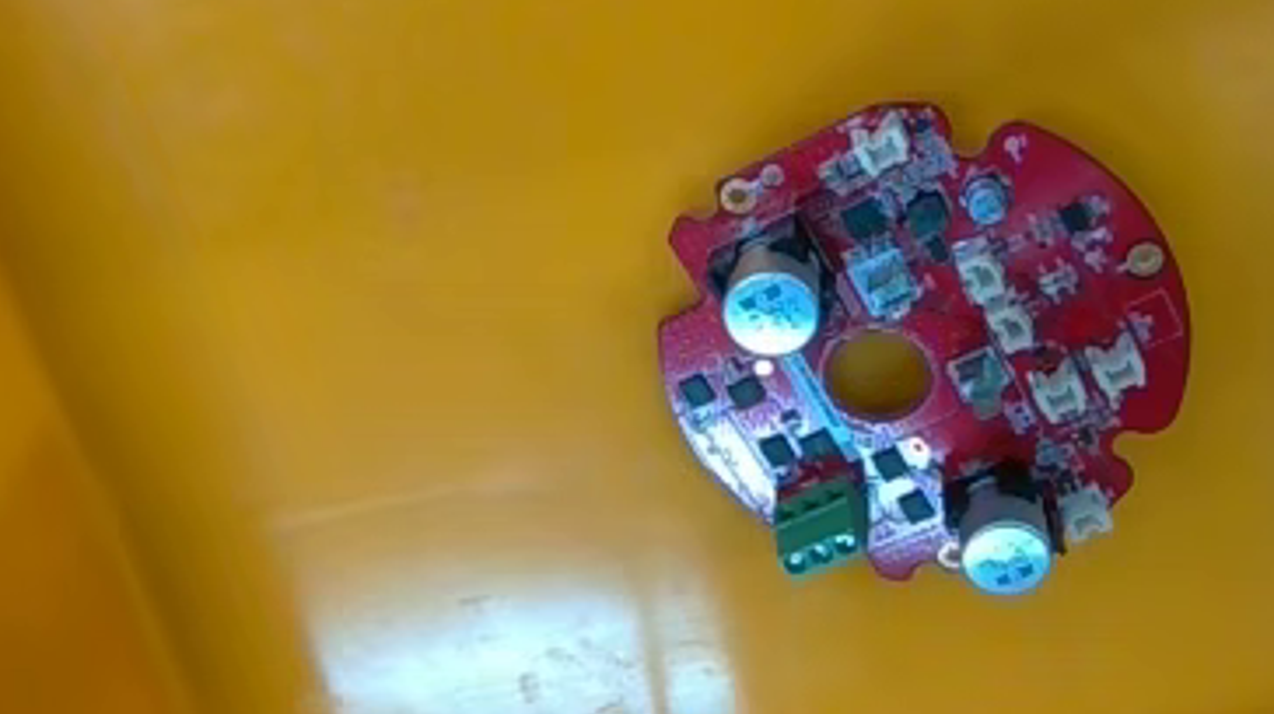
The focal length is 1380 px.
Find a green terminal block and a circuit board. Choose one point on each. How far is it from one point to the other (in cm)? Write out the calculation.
Green terminal block: pixel (831, 519), depth ≈ 24.6 cm
Circuit board: pixel (1034, 302), depth ≈ 23.6 cm
Difference in the image plane ≈ 5.2 cm
Depth difference = 24.6 - 23.6 = 1.0 cm
Distance = sqrt(difference in the image plane^2 + depth difference^2) = sqrt(5.2^2 + 1.0^2) = 5.3 cm
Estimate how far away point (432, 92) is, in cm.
23.1
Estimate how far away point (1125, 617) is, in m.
0.28
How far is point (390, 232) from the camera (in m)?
0.24
